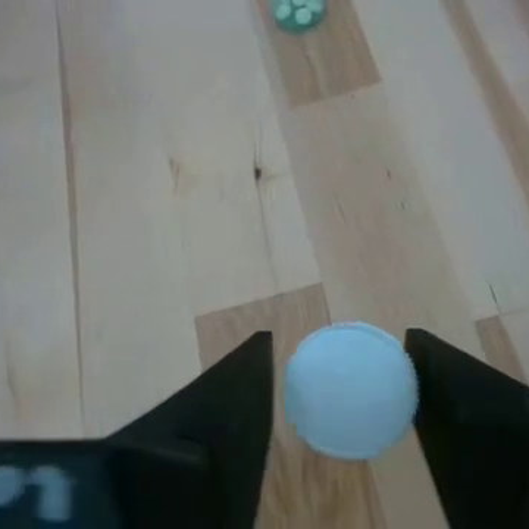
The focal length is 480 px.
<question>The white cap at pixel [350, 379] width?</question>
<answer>1.0 inches.</answer>
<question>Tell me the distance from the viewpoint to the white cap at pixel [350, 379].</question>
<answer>3.5 inches.</answer>
